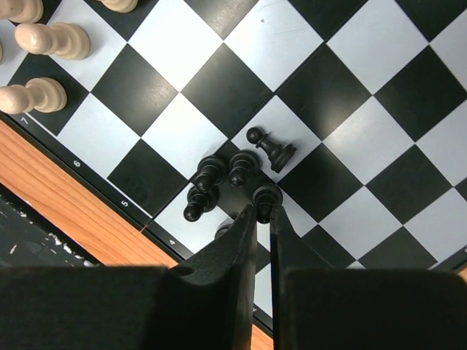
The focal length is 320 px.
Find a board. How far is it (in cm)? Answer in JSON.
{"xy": [420, 93], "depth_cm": 14.4}
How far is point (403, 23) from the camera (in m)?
0.135
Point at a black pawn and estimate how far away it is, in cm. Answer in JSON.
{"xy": [279, 152], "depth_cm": 15.1}
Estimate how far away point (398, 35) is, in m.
0.137
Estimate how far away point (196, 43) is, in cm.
14.2
